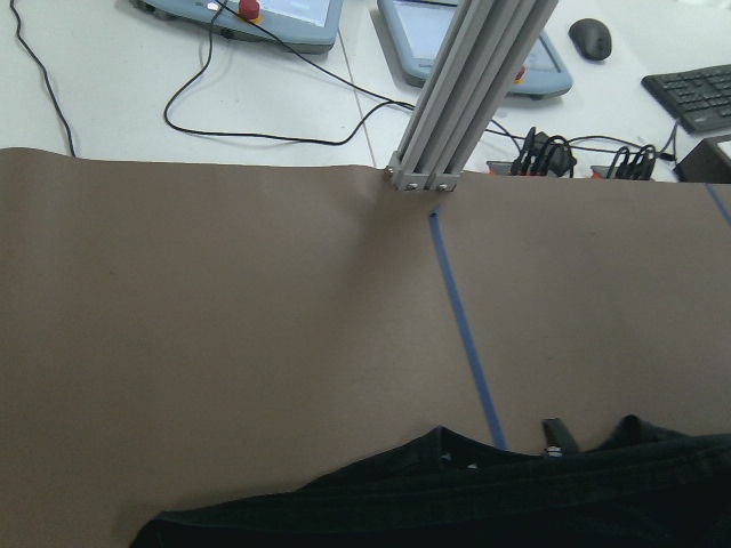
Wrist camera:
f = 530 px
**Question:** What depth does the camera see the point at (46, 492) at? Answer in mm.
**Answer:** Around 313 mm

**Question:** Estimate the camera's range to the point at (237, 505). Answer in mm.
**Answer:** Around 334 mm

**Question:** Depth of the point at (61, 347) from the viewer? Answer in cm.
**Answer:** Around 36.2 cm

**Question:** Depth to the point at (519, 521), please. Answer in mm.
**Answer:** Around 374 mm

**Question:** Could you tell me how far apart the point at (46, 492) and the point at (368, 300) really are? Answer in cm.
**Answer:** Around 25.7 cm

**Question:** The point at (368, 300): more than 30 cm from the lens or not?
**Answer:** Yes

